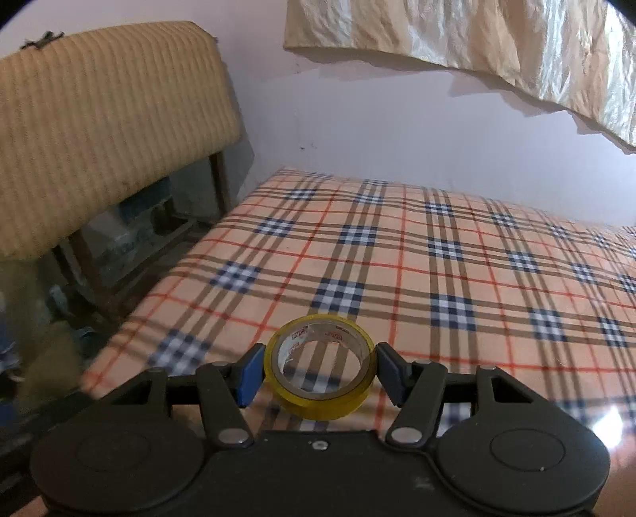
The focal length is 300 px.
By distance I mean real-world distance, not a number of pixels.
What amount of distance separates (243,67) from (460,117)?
27.13 inches

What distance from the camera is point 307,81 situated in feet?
2.446

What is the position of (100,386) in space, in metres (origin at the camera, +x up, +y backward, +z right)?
(-0.079, -0.163, -0.163)

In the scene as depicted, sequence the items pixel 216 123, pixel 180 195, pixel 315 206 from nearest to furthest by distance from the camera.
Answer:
1. pixel 315 206
2. pixel 216 123
3. pixel 180 195

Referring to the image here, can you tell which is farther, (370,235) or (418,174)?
(418,174)

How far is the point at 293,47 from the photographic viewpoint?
26.11 inches

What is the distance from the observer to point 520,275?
258 mm

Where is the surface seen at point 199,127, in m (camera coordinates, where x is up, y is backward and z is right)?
(0.375, -0.621, -0.302)

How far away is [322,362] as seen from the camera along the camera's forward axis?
196 millimetres

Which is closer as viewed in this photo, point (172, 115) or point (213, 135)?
point (172, 115)

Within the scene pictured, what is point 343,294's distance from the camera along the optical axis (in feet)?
0.813

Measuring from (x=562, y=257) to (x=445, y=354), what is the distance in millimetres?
240

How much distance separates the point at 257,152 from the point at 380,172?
0.419m

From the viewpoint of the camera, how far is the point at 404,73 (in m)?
0.655

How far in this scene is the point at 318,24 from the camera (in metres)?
0.572

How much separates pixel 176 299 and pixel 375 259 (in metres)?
0.189

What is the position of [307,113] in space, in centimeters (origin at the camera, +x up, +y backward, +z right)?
(50.9, -81.1, -4.1)

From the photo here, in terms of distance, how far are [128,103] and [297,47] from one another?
514 millimetres

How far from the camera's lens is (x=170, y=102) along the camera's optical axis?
1.736ft

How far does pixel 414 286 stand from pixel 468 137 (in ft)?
2.324

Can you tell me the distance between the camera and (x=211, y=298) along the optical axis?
9.54 inches

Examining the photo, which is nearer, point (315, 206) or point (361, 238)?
point (361, 238)

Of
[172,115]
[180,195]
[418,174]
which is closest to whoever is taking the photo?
[172,115]
